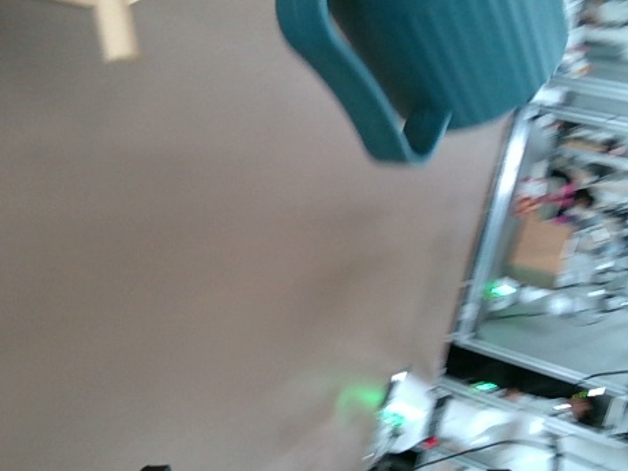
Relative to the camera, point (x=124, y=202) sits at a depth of 40.5cm.
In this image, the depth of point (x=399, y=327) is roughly 124.8cm.
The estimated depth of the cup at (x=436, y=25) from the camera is 17.8cm.
